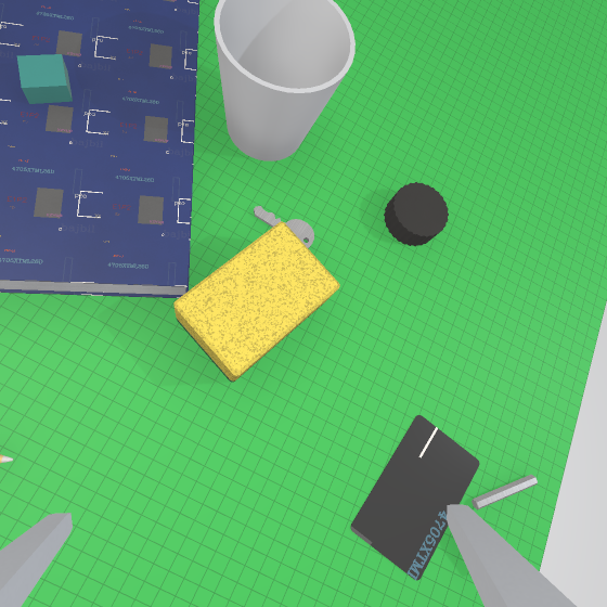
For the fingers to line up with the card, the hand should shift 8.3 cm to the right.
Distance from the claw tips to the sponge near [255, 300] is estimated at 17.8 cm.
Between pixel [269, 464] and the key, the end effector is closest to pixel [269, 464].
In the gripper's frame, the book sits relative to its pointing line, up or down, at 10.7 cm up.
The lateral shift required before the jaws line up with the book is 11.5 cm to the left.
